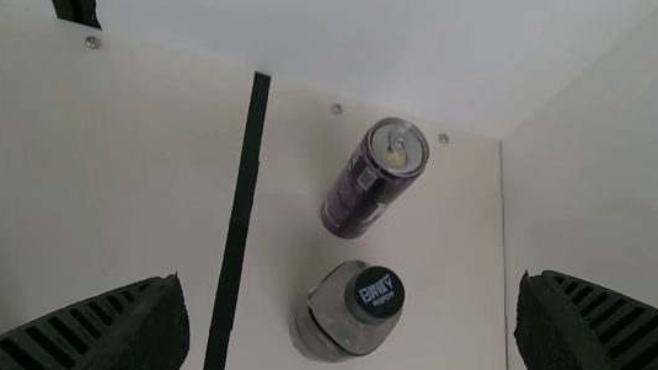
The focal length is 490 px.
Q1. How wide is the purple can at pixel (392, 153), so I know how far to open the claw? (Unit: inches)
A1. 2.0in

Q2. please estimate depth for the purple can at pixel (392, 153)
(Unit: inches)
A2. 15.5in

